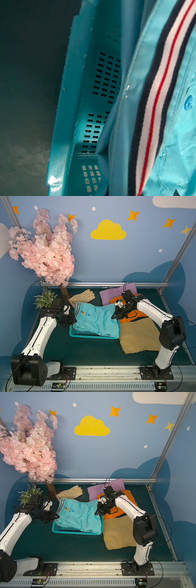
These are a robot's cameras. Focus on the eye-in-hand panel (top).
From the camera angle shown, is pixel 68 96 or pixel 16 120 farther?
pixel 16 120

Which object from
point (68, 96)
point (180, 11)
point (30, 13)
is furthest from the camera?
point (30, 13)

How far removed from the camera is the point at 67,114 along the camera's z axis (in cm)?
13.5

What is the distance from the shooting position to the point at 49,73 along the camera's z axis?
0.712ft

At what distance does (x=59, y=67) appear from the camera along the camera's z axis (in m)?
0.22

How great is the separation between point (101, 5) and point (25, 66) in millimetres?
132

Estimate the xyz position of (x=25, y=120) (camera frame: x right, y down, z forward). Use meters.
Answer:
(-0.100, 0.032, 0.216)

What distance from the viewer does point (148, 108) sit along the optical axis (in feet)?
0.22

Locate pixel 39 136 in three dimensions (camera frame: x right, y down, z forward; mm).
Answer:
(-85, 56, 223)

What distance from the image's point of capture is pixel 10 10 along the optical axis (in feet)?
0.66

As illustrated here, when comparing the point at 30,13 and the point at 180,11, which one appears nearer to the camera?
the point at 180,11

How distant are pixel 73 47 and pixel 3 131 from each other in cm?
16.0

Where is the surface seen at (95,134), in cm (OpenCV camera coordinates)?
(-0.2, 6.2, 23.8)

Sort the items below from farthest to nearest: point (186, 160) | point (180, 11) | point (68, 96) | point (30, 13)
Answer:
point (30, 13)
point (186, 160)
point (68, 96)
point (180, 11)

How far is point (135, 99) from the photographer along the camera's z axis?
67 millimetres

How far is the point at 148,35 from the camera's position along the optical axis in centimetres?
6.3

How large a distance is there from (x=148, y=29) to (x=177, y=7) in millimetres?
19

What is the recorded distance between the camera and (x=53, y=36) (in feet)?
0.70

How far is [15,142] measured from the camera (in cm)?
21.6

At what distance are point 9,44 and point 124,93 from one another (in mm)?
193

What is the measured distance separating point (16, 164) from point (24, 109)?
0.255 feet

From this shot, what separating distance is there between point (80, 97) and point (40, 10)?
142mm

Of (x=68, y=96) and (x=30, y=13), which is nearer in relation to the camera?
(x=68, y=96)
